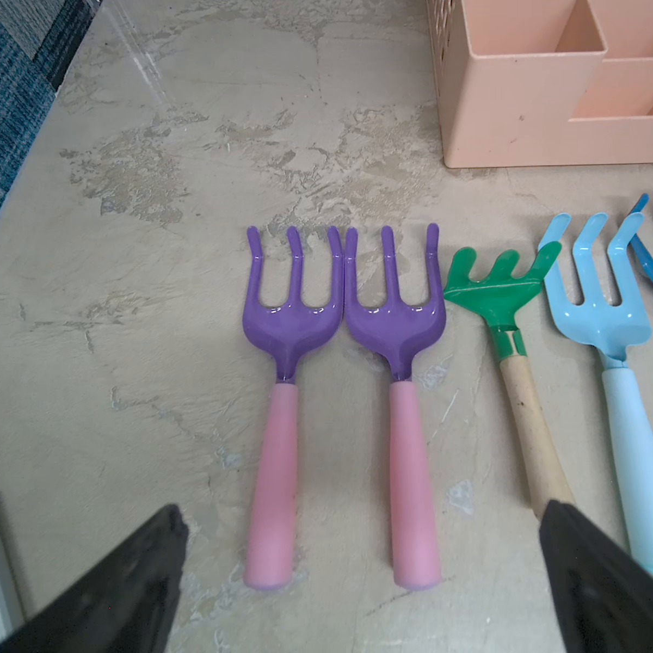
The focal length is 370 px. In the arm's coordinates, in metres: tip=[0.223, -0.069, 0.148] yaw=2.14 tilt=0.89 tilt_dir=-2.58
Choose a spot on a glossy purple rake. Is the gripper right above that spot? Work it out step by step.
Glossy purple rake: pixel (394, 330)
Where the gripper would land: (371, 507)
Error right in the image ≈ 0.017 m
Error up in the image ≈ 0.104 m
Image right, in the arm's axes = (cos(yaw), sin(yaw)) = (cos(2.14), sin(2.14)) = (-0.539, 0.842)
Image up, in the arm's axes = (-sin(yaw), cos(yaw)) = (-0.842, -0.539)
Move = error right · image right + error up · image up = 0.017 · (-0.539, 0.842) + 0.104 · (-0.842, -0.539) = (-0.097, -0.042) m
Goal = tip + move = (0.223, -0.069) + (-0.097, -0.042) = (0.126, -0.111) m
Length of the move = √((-0.097)² + (-0.042)²) = 0.106 m
Lined up (within 0.02 m)? 0.106 ≥ 0.02, so no
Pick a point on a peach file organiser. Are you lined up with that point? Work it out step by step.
Peach file organiser: pixel (572, 82)
Where the gripper would land: (371, 507)
Error right in the image ≈ 0.132 m
Error up in the image ≈ 0.234 m
Image right, in the arm's axes = (cos(yaw), sin(yaw)) = (cos(2.14), sin(2.14)) = (-0.539, 0.842)
Image up, in the arm's axes = (-sin(yaw), cos(yaw)) = (-0.842, -0.539)
Move = error right · image right + error up · image up = 0.132 · (-0.539, 0.842) + 0.234 · (-0.842, -0.539) = (-0.268, -0.015) m
Goal = tip + move = (0.223, -0.069) + (-0.268, -0.015) = (-0.045, -0.084) m
Length of the move = √((-0.268)² + (-0.015)²) = 0.268 m
Lined up (within 0.02 m)? 0.268 ≥ 0.02, so no
